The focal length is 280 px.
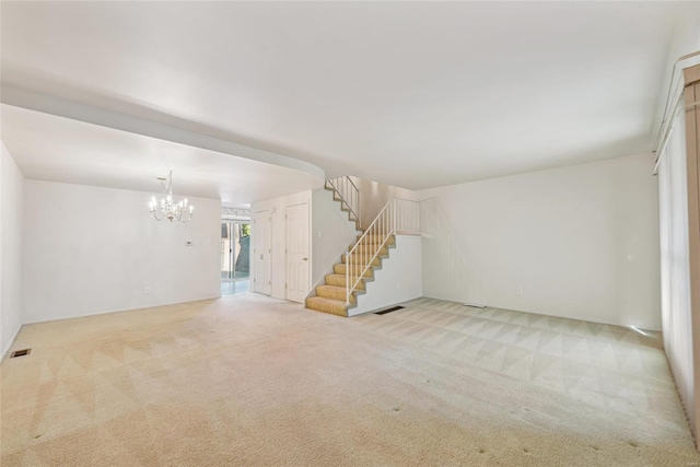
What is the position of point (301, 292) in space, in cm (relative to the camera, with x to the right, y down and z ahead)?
(-106, 129, 623)

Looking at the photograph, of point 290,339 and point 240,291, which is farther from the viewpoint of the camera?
point 240,291

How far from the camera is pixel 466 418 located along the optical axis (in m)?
2.14

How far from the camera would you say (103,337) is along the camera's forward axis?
4035 millimetres

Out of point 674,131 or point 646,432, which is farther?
point 674,131

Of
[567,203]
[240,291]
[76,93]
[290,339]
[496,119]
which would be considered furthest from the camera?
[240,291]

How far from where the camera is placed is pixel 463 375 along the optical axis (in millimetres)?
2812

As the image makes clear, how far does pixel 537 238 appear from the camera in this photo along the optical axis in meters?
5.18

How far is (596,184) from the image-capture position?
4.61 metres

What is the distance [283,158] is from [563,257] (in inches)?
195

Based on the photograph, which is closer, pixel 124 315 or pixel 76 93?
pixel 76 93

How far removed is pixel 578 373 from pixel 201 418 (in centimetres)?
347

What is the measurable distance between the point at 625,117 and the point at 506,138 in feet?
3.57

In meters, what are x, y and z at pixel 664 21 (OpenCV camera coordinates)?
(1.83, -1.24, 1.66)

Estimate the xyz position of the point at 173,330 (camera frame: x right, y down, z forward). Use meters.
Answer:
(-2.68, 1.48, 4.32)

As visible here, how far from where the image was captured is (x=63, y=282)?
5078mm

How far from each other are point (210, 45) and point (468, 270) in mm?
5814

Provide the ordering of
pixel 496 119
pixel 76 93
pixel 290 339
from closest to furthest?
pixel 76 93
pixel 496 119
pixel 290 339

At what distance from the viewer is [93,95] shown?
7.80 ft

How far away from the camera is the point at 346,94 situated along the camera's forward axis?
246 cm

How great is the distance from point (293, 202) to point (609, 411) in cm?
578

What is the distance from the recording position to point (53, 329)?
4410mm

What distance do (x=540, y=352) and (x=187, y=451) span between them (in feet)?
12.0
